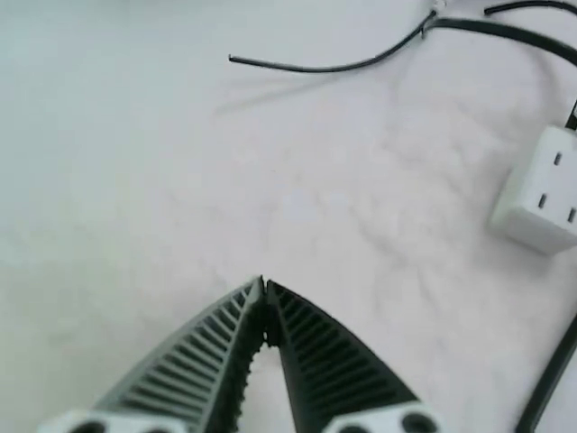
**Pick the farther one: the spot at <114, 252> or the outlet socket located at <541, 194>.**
the spot at <114, 252>

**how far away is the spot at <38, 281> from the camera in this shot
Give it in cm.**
20.7 centimeters

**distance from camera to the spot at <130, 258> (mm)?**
205 millimeters

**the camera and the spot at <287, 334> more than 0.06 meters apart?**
yes

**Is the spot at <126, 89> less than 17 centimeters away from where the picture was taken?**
no

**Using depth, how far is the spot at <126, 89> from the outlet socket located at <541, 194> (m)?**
0.248 meters

